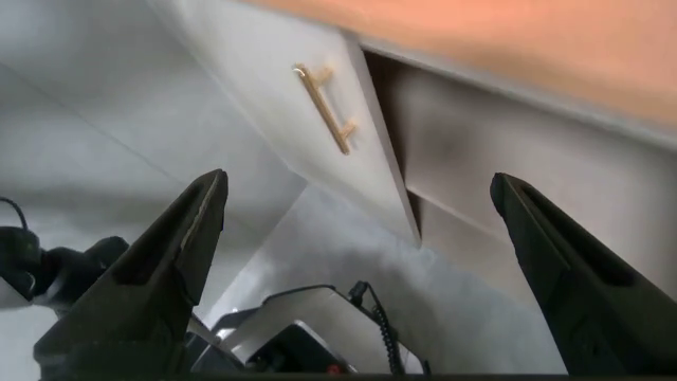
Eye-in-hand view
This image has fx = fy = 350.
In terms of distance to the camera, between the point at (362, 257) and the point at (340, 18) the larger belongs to the point at (362, 257).
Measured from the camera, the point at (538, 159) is 52.7 centimetres away.
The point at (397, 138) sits 62.3 centimetres from the camera.
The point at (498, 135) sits 56.5 centimetres from the camera.
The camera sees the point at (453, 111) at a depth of 60.3 centimetres.
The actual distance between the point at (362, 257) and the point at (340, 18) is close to 79.2 centimetres.
